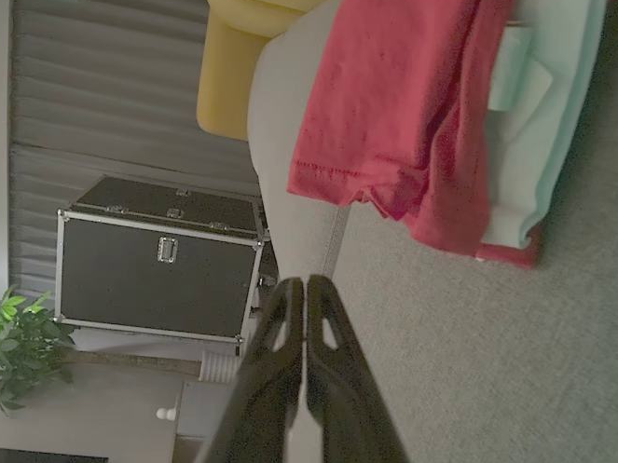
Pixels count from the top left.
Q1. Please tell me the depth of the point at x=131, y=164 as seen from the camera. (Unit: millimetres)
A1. 3659

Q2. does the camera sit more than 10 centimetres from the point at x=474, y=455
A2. Yes.

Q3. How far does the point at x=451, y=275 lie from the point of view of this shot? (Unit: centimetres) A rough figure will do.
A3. 22

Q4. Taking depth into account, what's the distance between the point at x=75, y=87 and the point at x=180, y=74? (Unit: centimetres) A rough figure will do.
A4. 78

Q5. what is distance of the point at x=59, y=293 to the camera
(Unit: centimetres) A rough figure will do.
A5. 269

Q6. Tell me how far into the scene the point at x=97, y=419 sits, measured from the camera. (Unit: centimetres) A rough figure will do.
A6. 308

